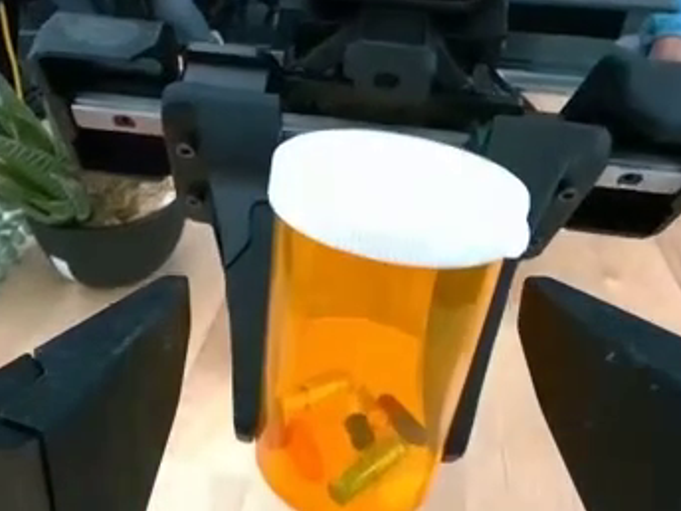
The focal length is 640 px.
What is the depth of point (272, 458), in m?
0.131
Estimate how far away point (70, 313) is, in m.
0.371
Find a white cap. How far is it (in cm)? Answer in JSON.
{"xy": [387, 195], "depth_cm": 10.1}
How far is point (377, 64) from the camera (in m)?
0.165
